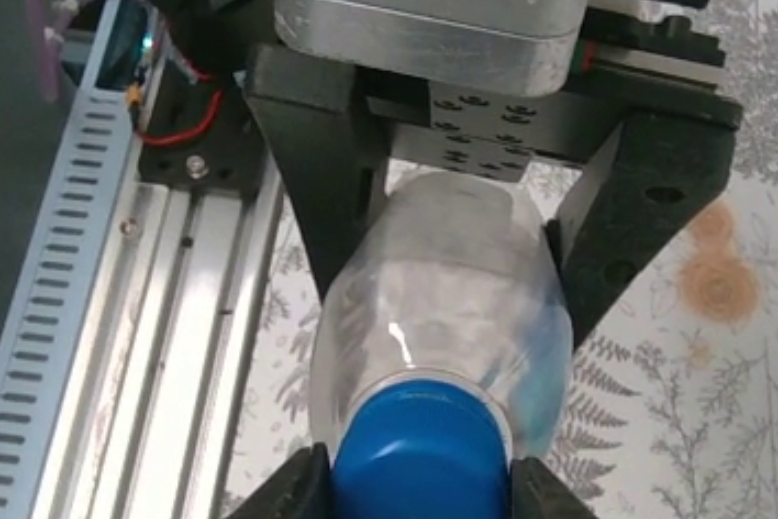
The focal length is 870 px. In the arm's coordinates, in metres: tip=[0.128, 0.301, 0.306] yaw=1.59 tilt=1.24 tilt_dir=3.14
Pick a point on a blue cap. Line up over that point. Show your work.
Blue cap: pixel (418, 482)
Where the gripper would land: (418, 474)
Gap right in the picture ≈ -0.001 m
Gap up in the picture ≈ -0.004 m
Picture right, in the arm's axes = (cos(yaw), sin(yaw)) = (cos(1.59), sin(1.59)) = (-0.019, 1.000)
Picture up, in the arm's axes = (-sin(yaw), cos(yaw)) = (-1.000, -0.019)
Move = gap right × picture right + gap up × picture up = -0.001 × (-0.019, 1.000) + (-0.004) × (-1.000, -0.019) = (0.004, -0.001) m
Goal = tip + move = (0.128, 0.301) + (0.004, -0.001) = (0.132, 0.300) m
Length of the move = √(0.004² + (-0.001)²) = 0.004 m
Lined up before the move (within 0.02 m)? 0.004 < 0.02, so yes
